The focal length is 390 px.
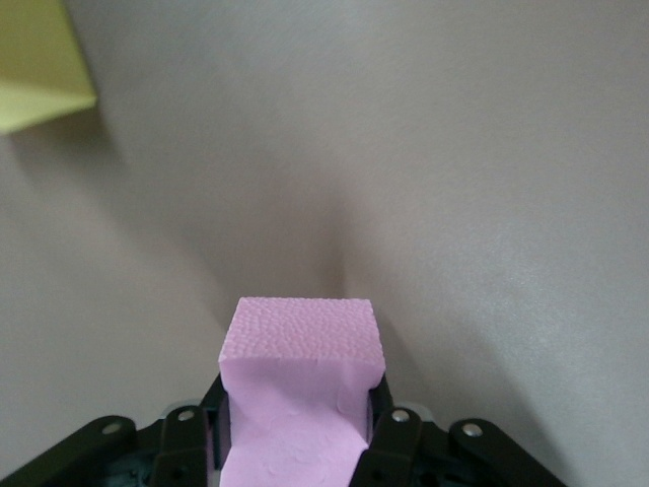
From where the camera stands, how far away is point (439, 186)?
203 millimetres

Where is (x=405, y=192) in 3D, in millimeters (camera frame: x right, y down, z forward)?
(40, -29, 206)

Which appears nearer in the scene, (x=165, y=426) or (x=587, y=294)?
(x=165, y=426)

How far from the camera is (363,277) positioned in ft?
0.717

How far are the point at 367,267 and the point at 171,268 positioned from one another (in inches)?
4.47

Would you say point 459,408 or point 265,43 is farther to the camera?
point 459,408

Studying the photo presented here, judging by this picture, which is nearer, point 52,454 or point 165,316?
point 52,454

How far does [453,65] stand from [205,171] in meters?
0.139

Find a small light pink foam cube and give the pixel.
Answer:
(302, 344)

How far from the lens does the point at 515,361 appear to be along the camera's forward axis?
0.221 meters

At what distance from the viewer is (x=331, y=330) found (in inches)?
5.65

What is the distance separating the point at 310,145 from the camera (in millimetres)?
205

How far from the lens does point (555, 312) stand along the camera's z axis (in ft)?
0.696

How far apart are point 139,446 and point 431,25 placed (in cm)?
20.7

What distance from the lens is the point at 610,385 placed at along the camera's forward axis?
0.715 ft

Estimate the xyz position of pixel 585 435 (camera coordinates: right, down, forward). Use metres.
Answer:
(0.150, 0.109, 0.226)

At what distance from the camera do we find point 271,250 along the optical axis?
0.723 feet

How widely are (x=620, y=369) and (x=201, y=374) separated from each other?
24.2cm
